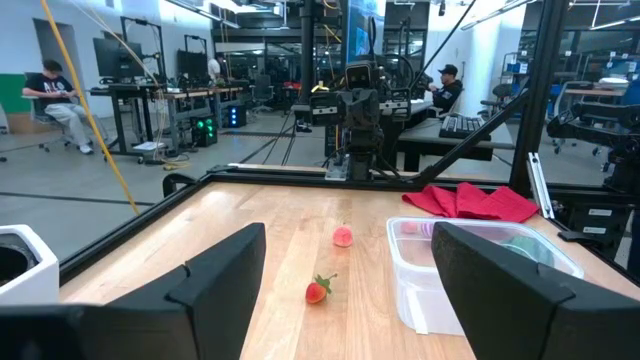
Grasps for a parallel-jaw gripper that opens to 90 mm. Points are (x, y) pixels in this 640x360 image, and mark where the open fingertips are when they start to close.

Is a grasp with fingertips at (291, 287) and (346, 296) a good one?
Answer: Yes

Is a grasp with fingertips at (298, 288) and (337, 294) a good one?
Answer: Yes

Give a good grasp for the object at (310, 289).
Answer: [[301, 288], [335, 295]]

